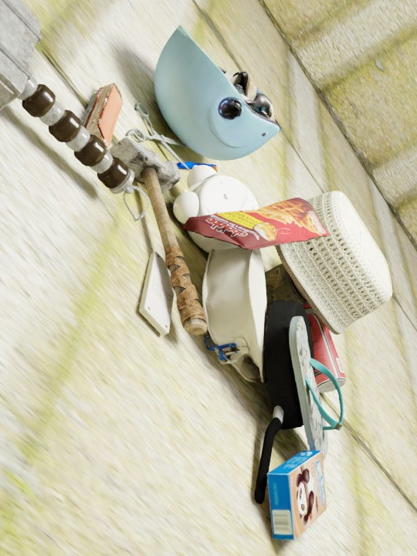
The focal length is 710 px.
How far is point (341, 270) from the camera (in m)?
1.192
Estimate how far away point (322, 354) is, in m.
1.321
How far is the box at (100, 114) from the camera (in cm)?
102.8
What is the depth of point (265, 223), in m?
1.051
